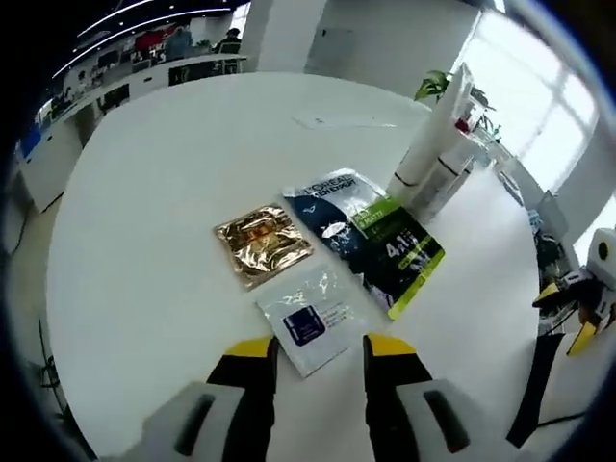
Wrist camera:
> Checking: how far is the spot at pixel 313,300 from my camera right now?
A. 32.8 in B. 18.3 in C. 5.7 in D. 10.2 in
C
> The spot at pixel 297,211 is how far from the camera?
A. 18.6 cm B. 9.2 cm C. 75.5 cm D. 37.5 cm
A
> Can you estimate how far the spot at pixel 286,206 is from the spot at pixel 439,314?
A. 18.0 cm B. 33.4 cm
A
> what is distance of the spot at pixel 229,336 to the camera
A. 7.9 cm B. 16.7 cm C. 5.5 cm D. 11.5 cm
D
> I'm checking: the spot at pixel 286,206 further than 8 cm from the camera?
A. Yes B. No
A
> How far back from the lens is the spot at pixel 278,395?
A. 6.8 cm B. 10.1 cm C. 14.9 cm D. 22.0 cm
B
